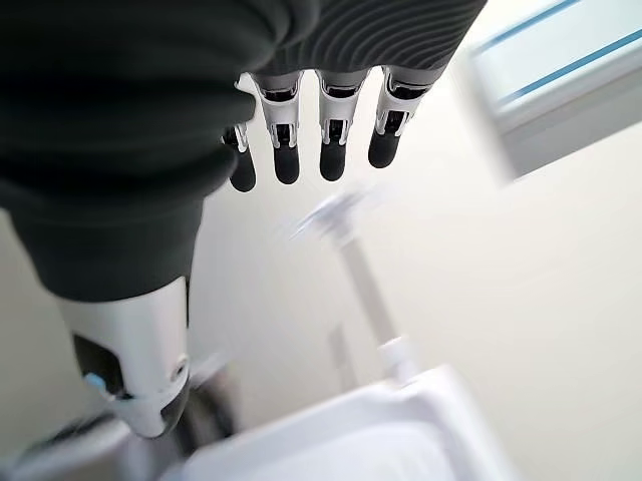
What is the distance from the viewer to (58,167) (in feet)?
0.140
